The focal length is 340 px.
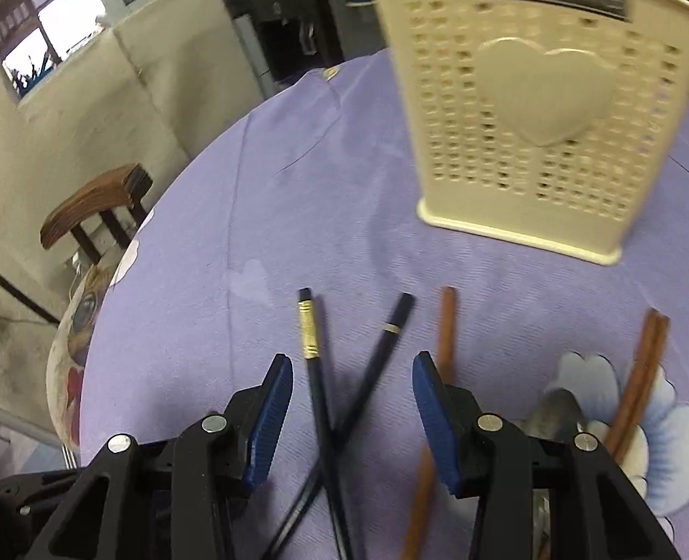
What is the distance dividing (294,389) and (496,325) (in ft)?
0.355

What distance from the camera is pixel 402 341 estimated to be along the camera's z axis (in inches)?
6.51

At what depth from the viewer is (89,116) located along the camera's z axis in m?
0.590

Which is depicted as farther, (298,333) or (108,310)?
(108,310)

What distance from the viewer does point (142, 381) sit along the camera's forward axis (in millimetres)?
190

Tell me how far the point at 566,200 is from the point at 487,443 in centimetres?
13.0

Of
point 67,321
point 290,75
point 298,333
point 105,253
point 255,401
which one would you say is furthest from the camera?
point 290,75

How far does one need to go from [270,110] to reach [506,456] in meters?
0.400

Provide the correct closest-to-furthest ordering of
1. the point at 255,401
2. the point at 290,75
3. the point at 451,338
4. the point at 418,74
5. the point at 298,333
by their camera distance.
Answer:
the point at 255,401, the point at 418,74, the point at 451,338, the point at 298,333, the point at 290,75

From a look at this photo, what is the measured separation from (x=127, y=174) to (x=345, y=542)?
18.15 inches

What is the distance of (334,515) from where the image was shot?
0.121 meters

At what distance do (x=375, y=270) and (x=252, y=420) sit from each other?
0.126 m

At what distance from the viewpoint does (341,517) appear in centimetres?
12.0

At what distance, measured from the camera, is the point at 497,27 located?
0.285 feet

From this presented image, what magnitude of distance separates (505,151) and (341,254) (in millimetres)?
114

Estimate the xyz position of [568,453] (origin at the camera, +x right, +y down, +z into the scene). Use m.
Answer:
(0.056, 0.044, 0.062)

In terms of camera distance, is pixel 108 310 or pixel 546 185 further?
pixel 108 310

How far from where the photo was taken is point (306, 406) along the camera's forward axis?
158mm

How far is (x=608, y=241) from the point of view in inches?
5.64

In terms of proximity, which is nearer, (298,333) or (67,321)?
(298,333)

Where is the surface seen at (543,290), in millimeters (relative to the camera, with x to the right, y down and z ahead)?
(107, 6, 158)

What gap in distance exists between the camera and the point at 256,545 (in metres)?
0.120

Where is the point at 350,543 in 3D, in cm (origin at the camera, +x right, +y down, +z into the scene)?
(0.2, 11.7, 11.4)
